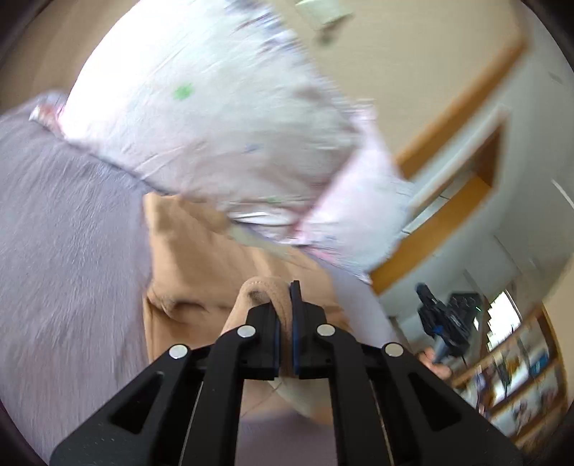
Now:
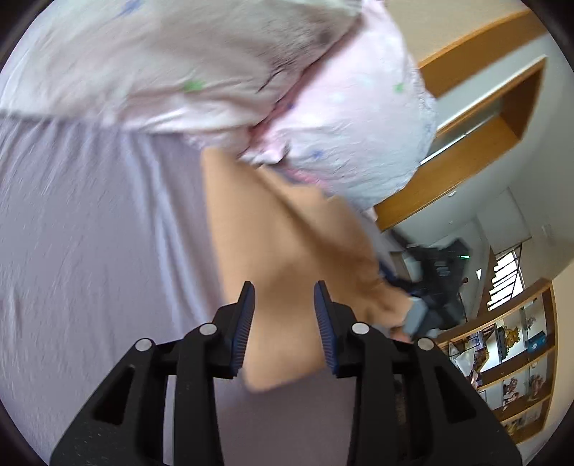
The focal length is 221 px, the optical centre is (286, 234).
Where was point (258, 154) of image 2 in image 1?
[295, 239]
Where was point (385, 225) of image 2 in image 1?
[381, 289]
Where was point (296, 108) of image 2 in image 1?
[320, 209]
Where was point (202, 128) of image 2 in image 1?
[270, 223]
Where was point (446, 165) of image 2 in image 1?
[430, 230]
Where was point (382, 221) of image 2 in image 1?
[378, 286]
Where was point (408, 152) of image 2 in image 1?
[390, 229]
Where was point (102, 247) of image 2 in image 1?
[238, 283]
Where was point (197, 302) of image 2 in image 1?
hidden
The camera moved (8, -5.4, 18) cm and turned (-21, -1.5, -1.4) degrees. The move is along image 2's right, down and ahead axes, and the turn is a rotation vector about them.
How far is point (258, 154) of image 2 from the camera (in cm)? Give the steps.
Match in image 1: (295, 239)
Lens distortion: small
Corrected for the turn = (295, 239) rotated by (21, 1.5, 1.4) degrees = (303, 155)
Parallax in x = 303 - 258 = 45 px
Pixels from centre = 303 - 286 = 17 px
Depth = (focal length · move right - pixels from centre · move ahead) / parallax = (221 · 8 - 17 · 18) / 45 = (1768 - 306) / 45 = 1462 / 45 = 32.5 cm
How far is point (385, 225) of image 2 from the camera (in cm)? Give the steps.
Match in image 1: (381, 289)
Lens distortion: too large to triangulate
Depth ≈ 172.2 cm
